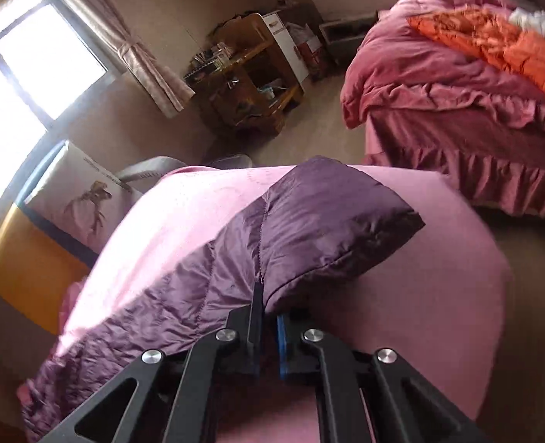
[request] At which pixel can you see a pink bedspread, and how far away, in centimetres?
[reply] column 439, row 320, 11.6 cm
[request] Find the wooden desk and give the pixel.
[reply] column 250, row 84
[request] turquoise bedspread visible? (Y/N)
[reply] N
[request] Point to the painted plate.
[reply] not in this picture
